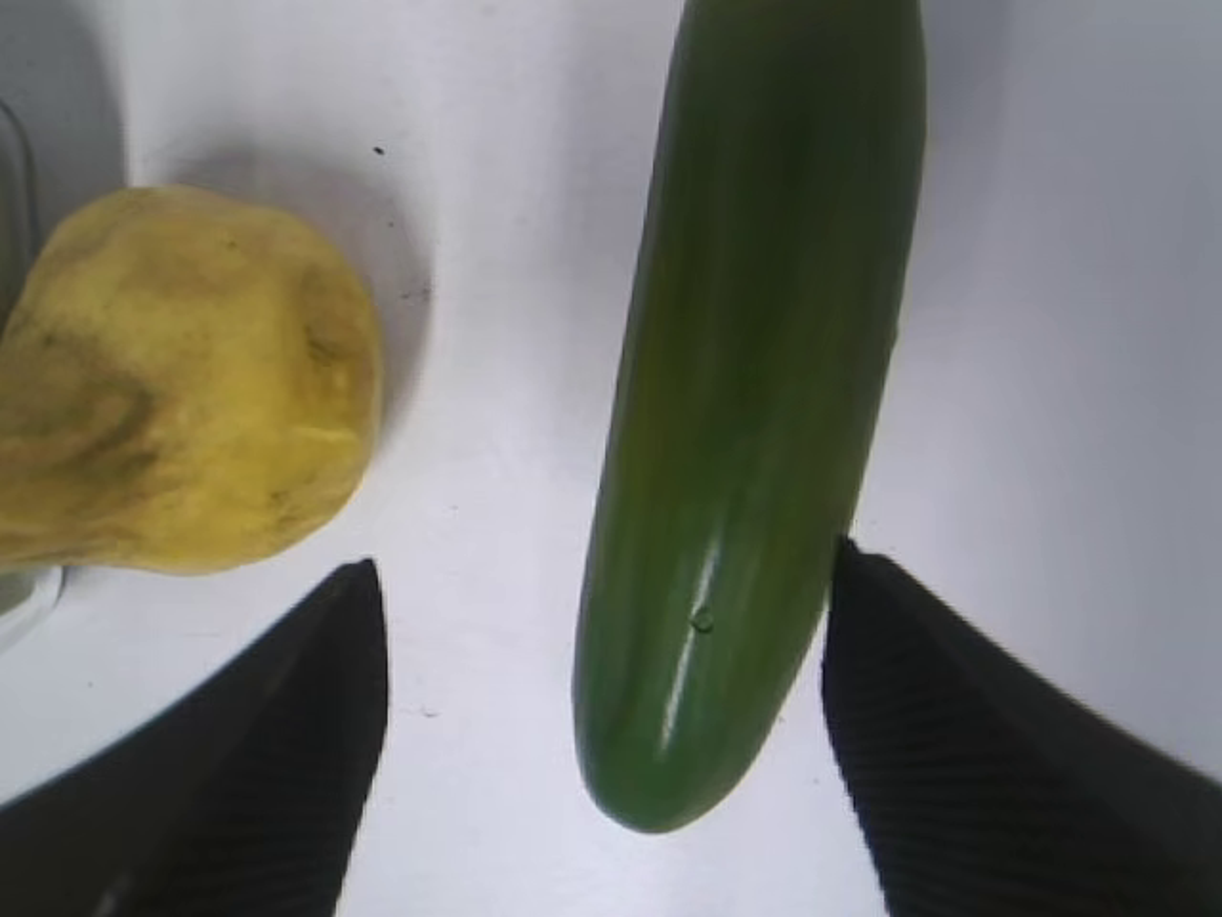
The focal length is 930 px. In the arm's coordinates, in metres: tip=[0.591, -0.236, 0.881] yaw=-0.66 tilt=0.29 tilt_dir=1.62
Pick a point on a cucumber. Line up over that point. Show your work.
Cucumber: at (755, 402)
Spot straight below the gripper: (650, 513)
Gap right in the image ≈ 0.018 m
Gap up in the image ≈ 0.021 m
Image right, in the arm's axes = (cos(yaw), sin(yaw)) = (cos(-0.66), sin(-0.66)) = (0.790, -0.613)
Image up, in the arm's axes = (-sin(yaw), cos(yaw)) = (0.613, 0.790)
Move = gap right · image right + gap up · image up = 0.018 · (0.790, -0.613) + 0.021 · (0.613, 0.790) = (0.027, 0.006) m
Target = tip + move = (0.591, -0.236) + (0.027, 0.006) = (0.618, -0.230) m
Length of the move = √(0.027² + 0.006²) = 0.028 m
Lined up before moving (within 0.02 m)? 0.028 ≥ 0.02, so no
